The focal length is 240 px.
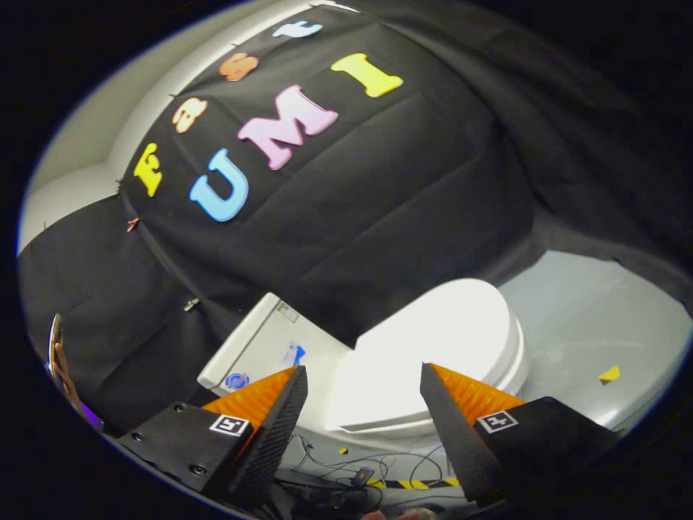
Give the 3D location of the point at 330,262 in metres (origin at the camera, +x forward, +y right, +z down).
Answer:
(0.986, -0.068, 0.012)

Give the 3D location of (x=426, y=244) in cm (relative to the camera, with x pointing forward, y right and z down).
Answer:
(90.2, 31.9, -7.3)

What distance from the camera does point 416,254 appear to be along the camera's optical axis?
926 mm

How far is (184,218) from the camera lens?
3.408ft

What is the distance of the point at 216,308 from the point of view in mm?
1224

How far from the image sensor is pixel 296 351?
518 mm

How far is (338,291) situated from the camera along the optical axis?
1.04 meters

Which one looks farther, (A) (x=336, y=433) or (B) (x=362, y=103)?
(B) (x=362, y=103)

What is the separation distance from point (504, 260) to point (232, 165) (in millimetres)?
1299

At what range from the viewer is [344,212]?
0.89 meters

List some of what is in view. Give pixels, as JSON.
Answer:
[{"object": "small yellow marker", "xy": [609, 374]}]

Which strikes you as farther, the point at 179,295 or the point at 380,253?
the point at 179,295

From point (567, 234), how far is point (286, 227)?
1.22 meters

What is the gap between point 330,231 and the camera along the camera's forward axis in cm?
92.6

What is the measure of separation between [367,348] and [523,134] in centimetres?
99.0

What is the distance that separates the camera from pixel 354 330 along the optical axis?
114.8 centimetres

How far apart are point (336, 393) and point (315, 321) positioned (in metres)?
0.69

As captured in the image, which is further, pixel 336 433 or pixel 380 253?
pixel 380 253
